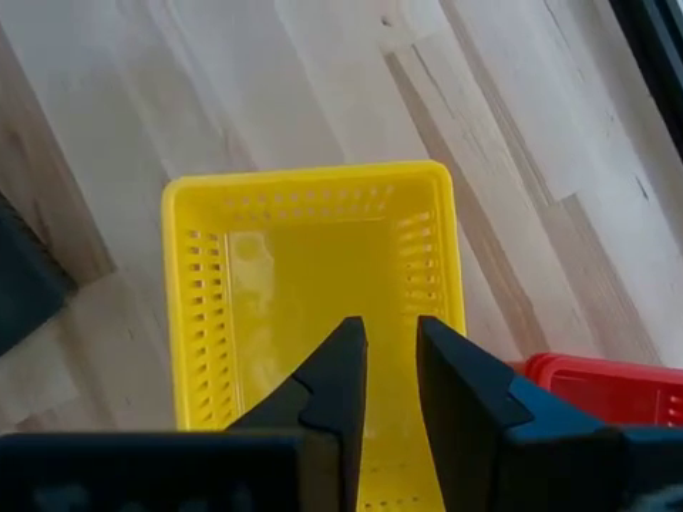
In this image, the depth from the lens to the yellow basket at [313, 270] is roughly 25 cm.
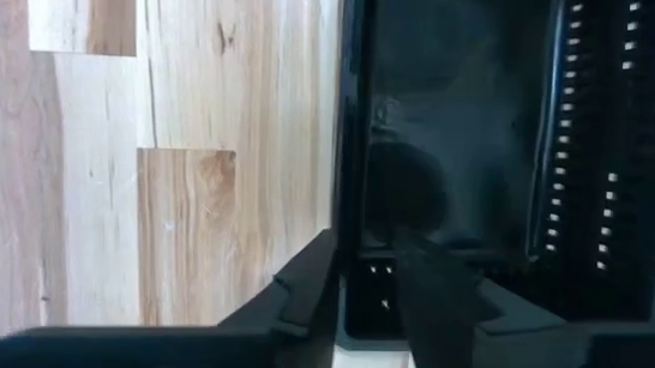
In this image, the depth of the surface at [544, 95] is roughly 17 cm.
